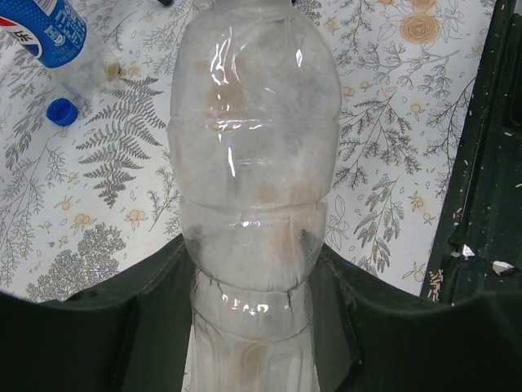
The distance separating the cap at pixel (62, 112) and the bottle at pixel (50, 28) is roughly 11 cm.
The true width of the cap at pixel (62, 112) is 3 cm.
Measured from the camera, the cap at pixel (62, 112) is 36 cm away.
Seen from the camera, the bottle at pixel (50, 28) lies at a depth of 27 cm.
